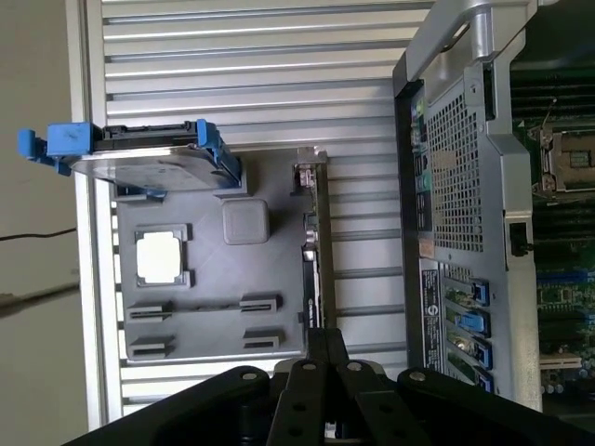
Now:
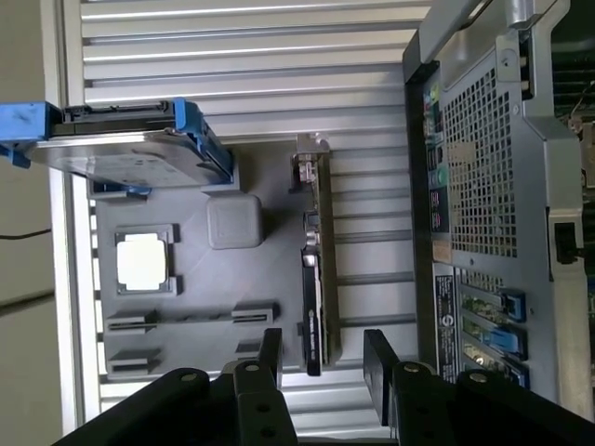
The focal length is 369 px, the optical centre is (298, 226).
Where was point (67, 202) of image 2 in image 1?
[91, 203]
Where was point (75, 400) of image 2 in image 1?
[99, 382]
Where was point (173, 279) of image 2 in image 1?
[187, 273]
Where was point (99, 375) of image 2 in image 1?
[120, 360]
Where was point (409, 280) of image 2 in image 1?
[398, 274]
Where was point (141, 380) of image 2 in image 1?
[159, 364]
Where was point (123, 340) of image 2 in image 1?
[142, 327]
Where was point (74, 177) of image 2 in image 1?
[97, 182]
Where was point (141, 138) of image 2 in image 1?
[168, 152]
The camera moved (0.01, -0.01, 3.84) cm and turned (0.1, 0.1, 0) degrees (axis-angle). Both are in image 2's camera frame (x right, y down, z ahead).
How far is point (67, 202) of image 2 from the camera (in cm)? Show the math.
In image 1: (91, 203)
Lens distortion: small
With the camera's turn undone = (91, 203) rotated by (-0.1, -0.1, 0) degrees = (90, 204)
Shift in x = 90 − 67 = 23 px
Pixels from centre = 90 − 298 = -208 px
Depth = (focal length × move right − pixels from centre × move ahead) / shift = (369 × 0.01 − (-208) × 3.84) / 23 = (3.69 − (-798.72)) / 23 = 802.41 / 23 = 34.9 cm
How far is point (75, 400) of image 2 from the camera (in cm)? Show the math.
In image 1: (99, 382)
Lens distortion: small
With the camera's turn undone = (99, 382) rotated by (-0.1, -0.1, 0) degrees = (98, 383)
Shift in x = 98 − 75 = 23 px
Pixels from centre = 98 − 298 = -200 px
Depth = (focal length × move right − pixels from centre × move ahead) / shift = (369 × 0.01 − (-200) × 3.84) / 23 = (3.69 − (-768)) / 23 = 771.69 / 23 = 33.6 cm
